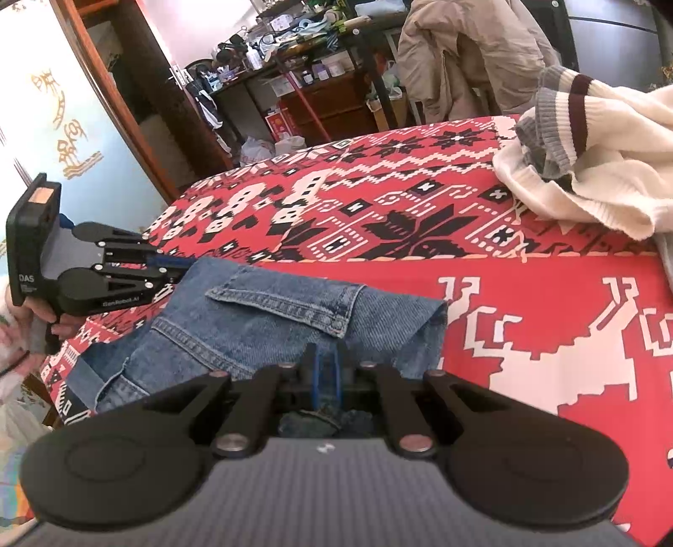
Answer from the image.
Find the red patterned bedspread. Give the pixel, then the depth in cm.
526,337, 14.2 cm
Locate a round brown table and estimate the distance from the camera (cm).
I can't spot any round brown table.
